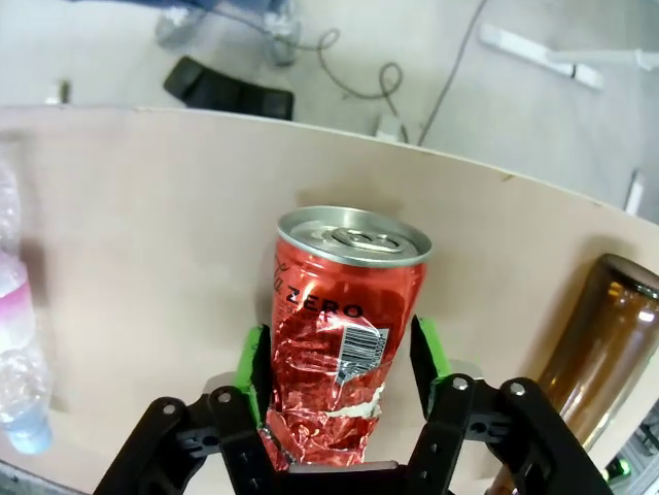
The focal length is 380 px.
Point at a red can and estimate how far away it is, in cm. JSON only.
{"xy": [348, 267], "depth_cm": 11.0}
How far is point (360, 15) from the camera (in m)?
0.73
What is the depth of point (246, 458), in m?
0.08
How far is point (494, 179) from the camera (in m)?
0.14
